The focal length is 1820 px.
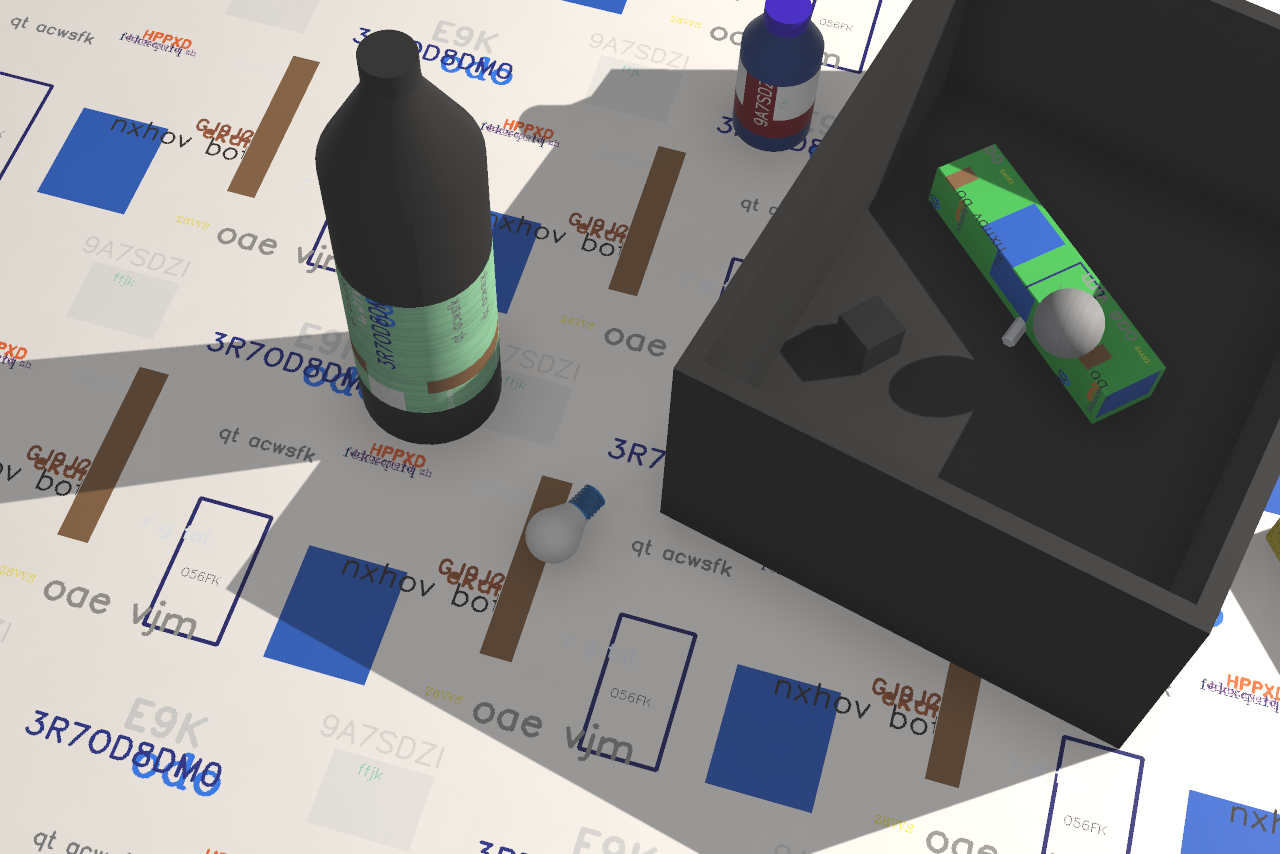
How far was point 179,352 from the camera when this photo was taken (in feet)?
3.766

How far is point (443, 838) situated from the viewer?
1.002 metres

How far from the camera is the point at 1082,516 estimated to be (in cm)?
110.8

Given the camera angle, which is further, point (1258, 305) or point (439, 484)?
point (1258, 305)

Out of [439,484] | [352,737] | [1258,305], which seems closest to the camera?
[352,737]

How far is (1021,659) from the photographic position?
1014 millimetres

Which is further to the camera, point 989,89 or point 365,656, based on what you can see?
point 989,89

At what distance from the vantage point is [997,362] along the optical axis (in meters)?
1.160

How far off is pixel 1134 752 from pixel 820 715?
7.08 inches

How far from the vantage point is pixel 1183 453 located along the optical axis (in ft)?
3.713

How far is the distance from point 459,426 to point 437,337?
0.351ft

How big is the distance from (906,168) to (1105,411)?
0.222 meters

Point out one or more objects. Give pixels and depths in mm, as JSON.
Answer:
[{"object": "bottle", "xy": [412, 246], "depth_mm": 936}]

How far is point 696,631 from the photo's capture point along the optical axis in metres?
1.067

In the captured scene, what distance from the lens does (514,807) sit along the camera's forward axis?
3.320 feet

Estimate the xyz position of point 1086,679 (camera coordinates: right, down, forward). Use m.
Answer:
(0.244, 0.138, 0.993)

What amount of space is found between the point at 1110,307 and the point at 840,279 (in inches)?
6.77

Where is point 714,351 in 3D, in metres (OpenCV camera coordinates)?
(0.040, -0.040, 0.974)
